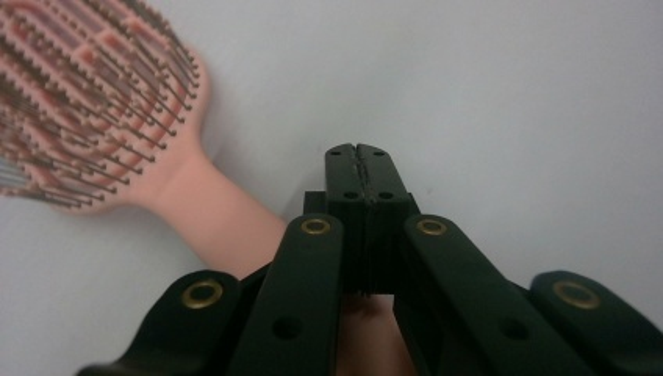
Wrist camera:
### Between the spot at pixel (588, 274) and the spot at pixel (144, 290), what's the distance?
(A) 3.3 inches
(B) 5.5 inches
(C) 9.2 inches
B

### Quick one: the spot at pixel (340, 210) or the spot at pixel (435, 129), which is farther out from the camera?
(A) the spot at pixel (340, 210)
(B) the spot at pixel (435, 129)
B

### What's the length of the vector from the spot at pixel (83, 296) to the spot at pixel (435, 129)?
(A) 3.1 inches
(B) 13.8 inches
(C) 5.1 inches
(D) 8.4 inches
C

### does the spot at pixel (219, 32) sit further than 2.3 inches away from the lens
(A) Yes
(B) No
A

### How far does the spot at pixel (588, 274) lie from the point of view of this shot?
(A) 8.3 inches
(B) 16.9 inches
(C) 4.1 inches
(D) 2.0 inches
C

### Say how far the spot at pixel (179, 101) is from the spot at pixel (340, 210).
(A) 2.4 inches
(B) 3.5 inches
A

